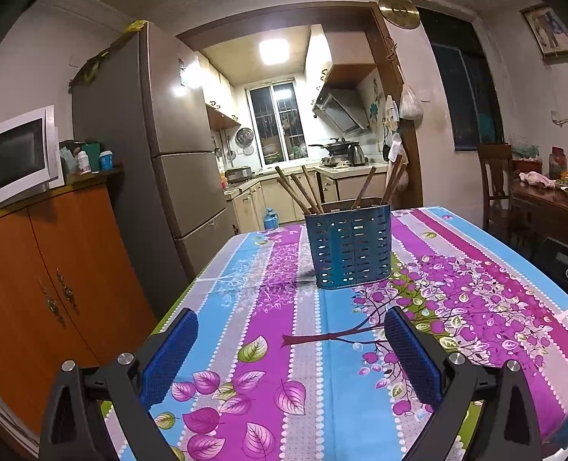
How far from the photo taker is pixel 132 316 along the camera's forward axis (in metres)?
0.785

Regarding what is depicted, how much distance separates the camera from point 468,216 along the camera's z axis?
148.7 cm

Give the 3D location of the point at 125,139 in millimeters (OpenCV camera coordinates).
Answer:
(-687, -403, 792)

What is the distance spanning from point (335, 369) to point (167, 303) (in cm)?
99.2

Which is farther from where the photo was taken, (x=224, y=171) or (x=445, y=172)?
(x=224, y=171)

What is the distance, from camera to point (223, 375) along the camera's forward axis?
0.265 metres

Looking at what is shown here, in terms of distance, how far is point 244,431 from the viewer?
0.180 metres

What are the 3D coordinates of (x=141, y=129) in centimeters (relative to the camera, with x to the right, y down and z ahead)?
(-58.4, -42.1, 77.6)

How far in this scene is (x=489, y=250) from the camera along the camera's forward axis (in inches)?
14.95

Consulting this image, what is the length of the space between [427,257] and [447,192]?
142.0cm

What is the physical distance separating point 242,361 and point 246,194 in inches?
81.03

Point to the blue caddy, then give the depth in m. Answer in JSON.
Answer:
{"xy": [349, 248], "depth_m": 0.385}

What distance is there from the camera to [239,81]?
119.79 inches

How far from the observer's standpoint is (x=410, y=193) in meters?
1.559

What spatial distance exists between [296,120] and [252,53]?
1.433 metres

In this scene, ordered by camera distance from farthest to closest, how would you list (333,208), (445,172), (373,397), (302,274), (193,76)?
1. (445,172)
2. (193,76)
3. (302,274)
4. (333,208)
5. (373,397)

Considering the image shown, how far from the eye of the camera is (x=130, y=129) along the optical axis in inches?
30.65

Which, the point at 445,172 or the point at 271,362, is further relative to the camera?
the point at 445,172
